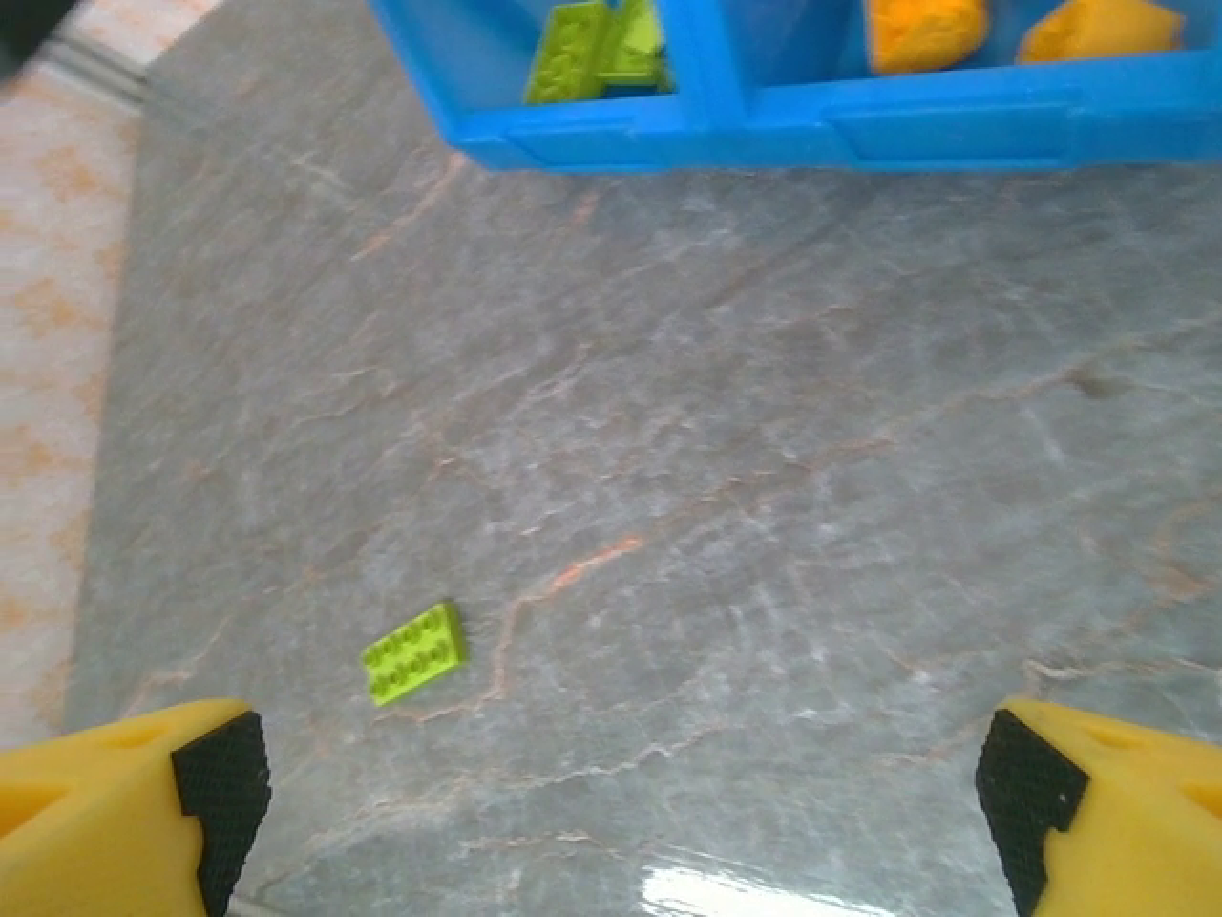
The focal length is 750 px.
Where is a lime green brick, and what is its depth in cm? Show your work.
Pixel: (426, 648)
Endpoints: (400, 627), (429, 681)
Size in the image = √((429 - 400)² + (681 - 627)²) = 61 px
Real size ≈ 3.2 cm
Distance = focal length × real size / size in the image = 750 × 3.2 / 61 = 39.3 cm
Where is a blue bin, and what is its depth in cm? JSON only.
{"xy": [778, 90], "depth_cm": 25.3}
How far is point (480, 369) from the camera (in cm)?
39.5
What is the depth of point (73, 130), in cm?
74.2
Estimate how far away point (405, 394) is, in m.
0.426
